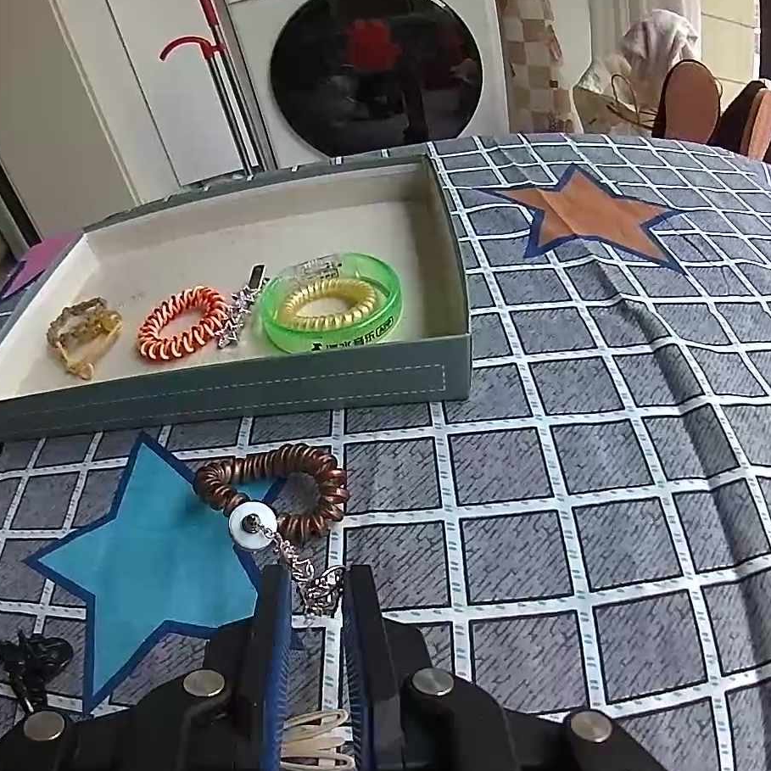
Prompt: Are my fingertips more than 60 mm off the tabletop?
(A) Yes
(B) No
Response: B

